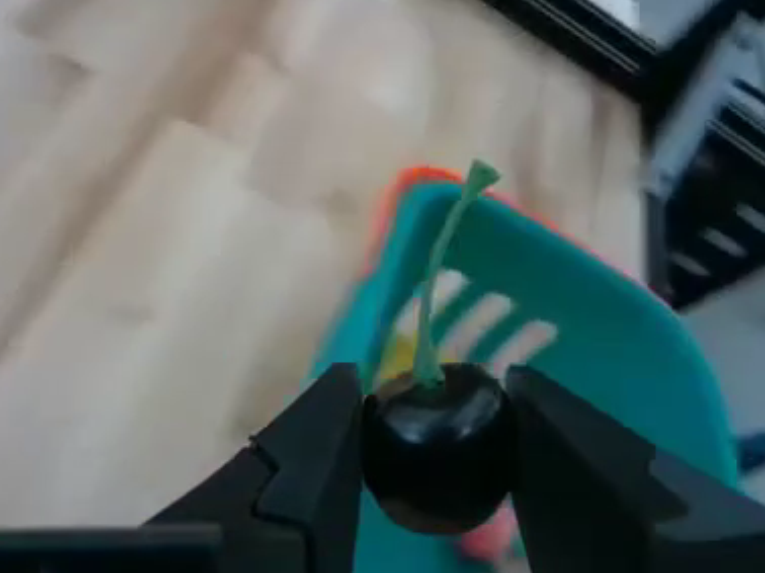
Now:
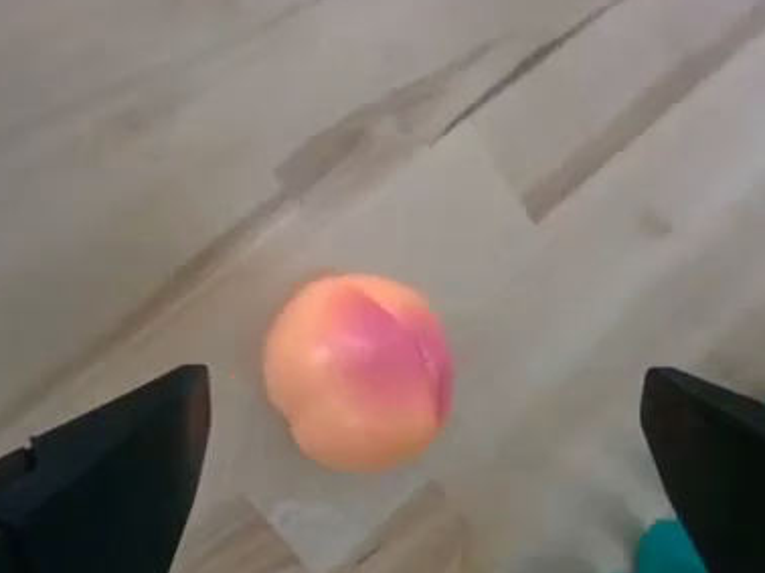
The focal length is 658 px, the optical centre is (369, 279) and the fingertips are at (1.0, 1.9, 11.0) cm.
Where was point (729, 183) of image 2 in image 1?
[186, 253]
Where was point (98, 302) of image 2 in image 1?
out of view
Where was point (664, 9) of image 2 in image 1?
[50, 163]
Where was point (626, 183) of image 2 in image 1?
[82, 296]
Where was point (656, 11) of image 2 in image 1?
[43, 168]
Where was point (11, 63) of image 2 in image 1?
out of view
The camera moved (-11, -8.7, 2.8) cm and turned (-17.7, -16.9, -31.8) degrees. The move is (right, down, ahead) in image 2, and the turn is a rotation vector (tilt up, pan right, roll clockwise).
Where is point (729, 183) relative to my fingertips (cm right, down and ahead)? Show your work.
Match in image 1: (186, 253)
Lens distortion: small
With the camera's turn undone = (186, 253) rotated by (17.7, 16.9, 31.8) degrees = (471, 8)
Shift in x = 471 - 729 = -258 px
Pixels from centre = 471 - 369 = 102 px
Depth = (focal length · move right - pixels from centre · move ahead) / shift = (658 · (-11) - 102 · 2.8) / (-258) = (-7238 - 285.6) / (-258) = -7523.6 / (-258) = 29.2 cm
Right of the camera = (x - centre x) · depth / focal length = (729 - 369) · 29.2 / 658 = 16.0 cm
Down from the camera = (y - centre y) · depth / focal length = (183 - 279) · 29.2 / 658 = -4.3 cm
Offset = (right, down, depth) - fingertips = (16.0, -4.3, 29.2) - (1.0, 1.9, 11.0) = (15.0, -6.2, 18.2) cm
Between the fingers? no
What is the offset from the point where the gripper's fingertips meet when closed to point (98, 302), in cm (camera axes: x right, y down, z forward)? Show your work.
Match in image 1: out of view, so can't triangulate
Depth by eye ≈ 20.3 cm
Right of the camera = (x - centre x) · depth / focal length = (98 - 369) · 20.3 / 658 = -8.4 cm
Down from the camera = (y - centre y) · depth / focal length = (302 - 279) · 20.3 / 658 = 0.7 cm
Offset = (right, down, depth) - fingertips = (-8.4, 0.7, 20.3) - (1.0, 1.9, 11.0) = (-9.4, -1.2, 9.3) cm
Between the fingers? no
